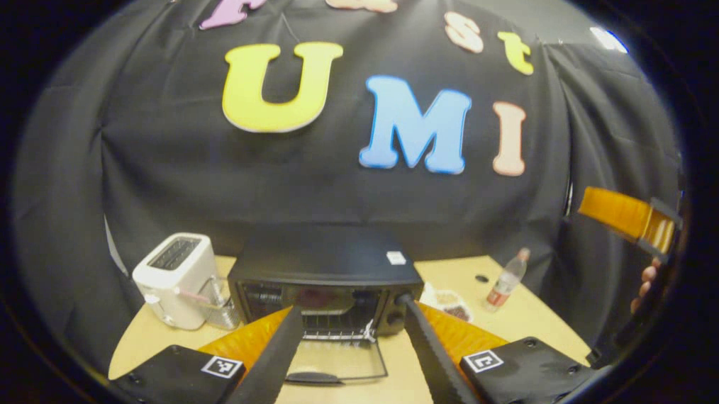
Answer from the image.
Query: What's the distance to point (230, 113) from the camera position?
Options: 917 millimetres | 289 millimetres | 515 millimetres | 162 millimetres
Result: 515 millimetres
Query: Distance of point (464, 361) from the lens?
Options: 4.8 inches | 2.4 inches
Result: 2.4 inches
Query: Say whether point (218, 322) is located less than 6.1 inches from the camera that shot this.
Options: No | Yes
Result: No
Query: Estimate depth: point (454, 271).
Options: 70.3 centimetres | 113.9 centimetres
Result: 70.3 centimetres
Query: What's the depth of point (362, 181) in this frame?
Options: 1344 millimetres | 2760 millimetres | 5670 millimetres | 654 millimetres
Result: 654 millimetres
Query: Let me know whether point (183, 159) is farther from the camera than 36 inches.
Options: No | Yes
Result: No
